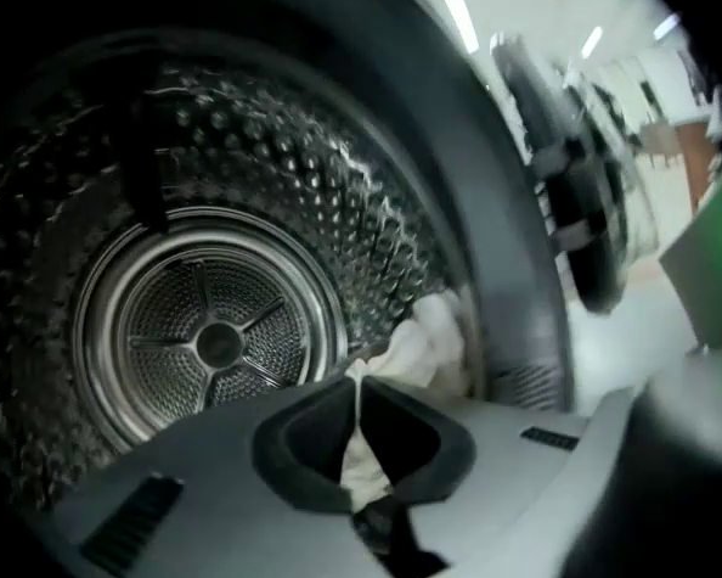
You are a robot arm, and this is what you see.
What's the z-distance of the drum located at (207, 332) from the camera?
Answer:
Roughly 293mm.
Please tell me the depth of pixel (472, 268) as seen from the camera.
Answer:
Roughly 173mm.
Pixel (278, 349) — depth?
Answer:
Roughly 389mm.
